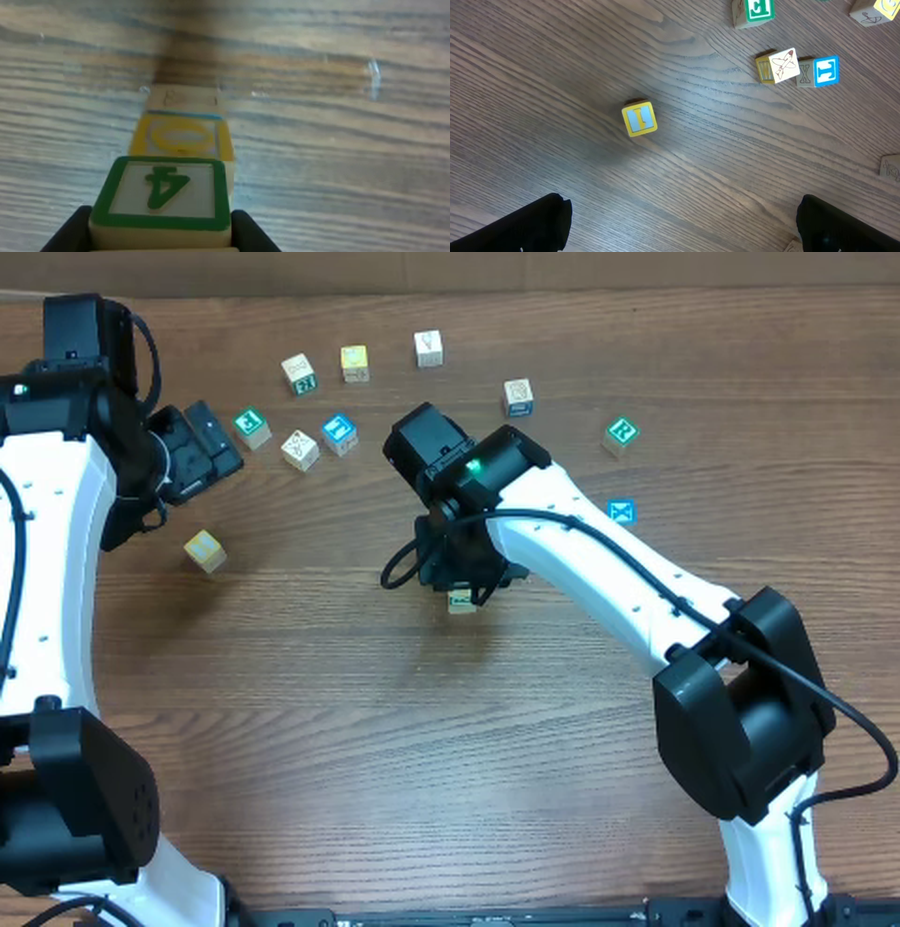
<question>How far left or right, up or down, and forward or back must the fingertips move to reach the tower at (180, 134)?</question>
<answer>Right: 0.2 cm, up: 0.4 cm, forward: 3.8 cm.</answer>
